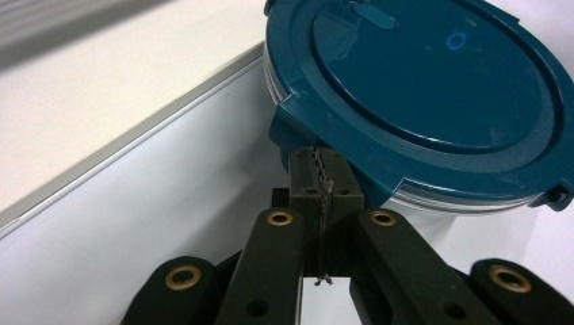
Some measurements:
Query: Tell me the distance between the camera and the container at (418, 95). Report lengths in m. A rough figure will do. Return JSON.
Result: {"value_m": 0.10}
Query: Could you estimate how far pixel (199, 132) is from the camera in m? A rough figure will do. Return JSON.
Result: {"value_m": 0.17}
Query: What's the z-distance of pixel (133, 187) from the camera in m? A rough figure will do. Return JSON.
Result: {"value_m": 0.15}
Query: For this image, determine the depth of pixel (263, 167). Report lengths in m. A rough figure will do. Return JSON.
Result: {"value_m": 0.17}
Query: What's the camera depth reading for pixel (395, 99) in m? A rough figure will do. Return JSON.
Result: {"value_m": 0.10}
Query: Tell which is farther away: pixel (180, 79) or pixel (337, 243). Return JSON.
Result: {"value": "pixel (180, 79)"}
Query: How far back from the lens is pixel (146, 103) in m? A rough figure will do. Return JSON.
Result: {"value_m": 0.16}
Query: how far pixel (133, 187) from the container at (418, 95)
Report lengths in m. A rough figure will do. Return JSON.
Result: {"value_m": 0.14}
